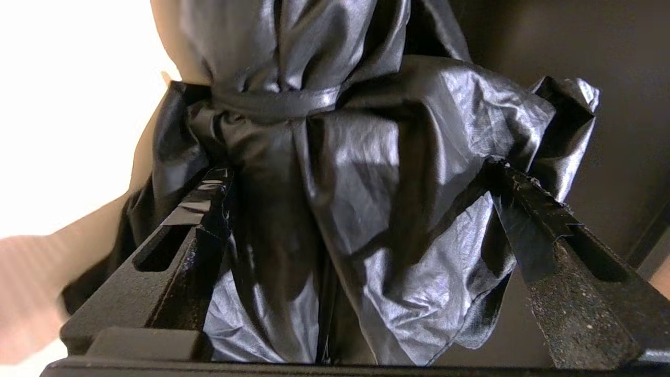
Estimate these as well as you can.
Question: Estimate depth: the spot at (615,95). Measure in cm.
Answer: The camera is 27 cm from the spot at (615,95).

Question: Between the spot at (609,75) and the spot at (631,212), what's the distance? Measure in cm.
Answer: ~12 cm

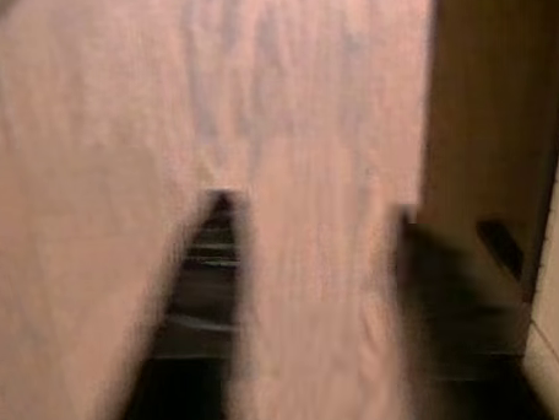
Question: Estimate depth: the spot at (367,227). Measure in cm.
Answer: The camera is 65 cm from the spot at (367,227).

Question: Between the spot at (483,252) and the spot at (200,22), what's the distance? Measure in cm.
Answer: ~29 cm

